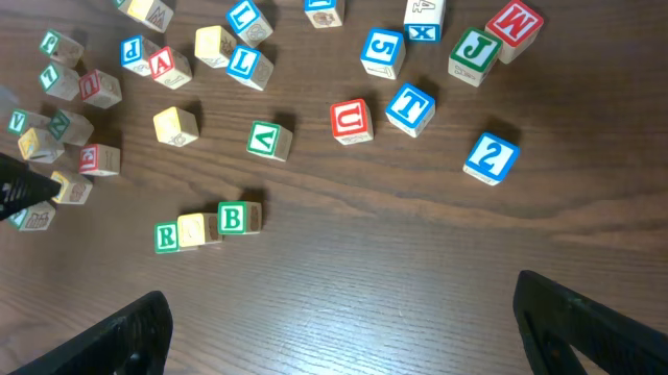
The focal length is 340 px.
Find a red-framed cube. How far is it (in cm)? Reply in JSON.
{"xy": [349, 113], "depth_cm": 29.0}
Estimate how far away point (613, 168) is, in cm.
25.5
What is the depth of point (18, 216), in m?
0.402
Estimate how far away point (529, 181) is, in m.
0.271
